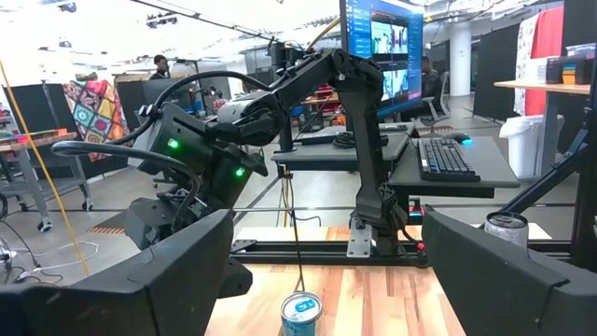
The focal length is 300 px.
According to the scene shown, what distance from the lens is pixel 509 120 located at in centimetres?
303.0

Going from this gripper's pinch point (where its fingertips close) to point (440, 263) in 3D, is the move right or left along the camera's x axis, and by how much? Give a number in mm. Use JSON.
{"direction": "right", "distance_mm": 34}

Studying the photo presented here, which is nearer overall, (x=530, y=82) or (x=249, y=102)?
(x=249, y=102)

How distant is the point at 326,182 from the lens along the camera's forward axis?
3.622 meters

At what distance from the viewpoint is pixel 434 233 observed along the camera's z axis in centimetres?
9.8

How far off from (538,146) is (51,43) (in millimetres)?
6565

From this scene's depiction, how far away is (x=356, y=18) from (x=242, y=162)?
2.367ft

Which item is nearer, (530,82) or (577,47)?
(577,47)

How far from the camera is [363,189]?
24.04 inches

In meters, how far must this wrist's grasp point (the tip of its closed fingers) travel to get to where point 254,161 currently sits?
0.274

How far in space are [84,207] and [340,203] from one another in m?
3.197

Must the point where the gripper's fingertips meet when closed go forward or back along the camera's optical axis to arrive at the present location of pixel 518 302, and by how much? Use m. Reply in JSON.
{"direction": "back", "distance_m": 0.044}

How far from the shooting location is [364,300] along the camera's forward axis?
55.4 cm

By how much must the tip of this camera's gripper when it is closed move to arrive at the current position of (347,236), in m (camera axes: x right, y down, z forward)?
(0.108, 0.149, 0.664)

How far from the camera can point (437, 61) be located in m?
5.151

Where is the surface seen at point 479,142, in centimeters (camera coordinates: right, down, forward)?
(72.3, -11.5, 121.4)

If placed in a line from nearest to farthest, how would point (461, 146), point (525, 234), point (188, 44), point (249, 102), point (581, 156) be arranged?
1. point (249, 102)
2. point (525, 234)
3. point (581, 156)
4. point (461, 146)
5. point (188, 44)

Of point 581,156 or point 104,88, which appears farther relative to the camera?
point 104,88

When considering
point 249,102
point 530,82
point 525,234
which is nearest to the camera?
point 249,102

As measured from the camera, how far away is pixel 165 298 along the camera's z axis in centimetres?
6.4

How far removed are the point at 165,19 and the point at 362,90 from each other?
18.499ft

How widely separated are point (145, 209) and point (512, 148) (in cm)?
352.5

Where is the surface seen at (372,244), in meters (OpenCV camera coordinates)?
(0.162, 0.166, 0.684)

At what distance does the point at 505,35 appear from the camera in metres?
4.667

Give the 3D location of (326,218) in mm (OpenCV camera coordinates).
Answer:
(226, 437, 2757)

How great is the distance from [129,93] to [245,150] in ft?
19.079

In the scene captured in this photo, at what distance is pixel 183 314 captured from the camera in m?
0.072
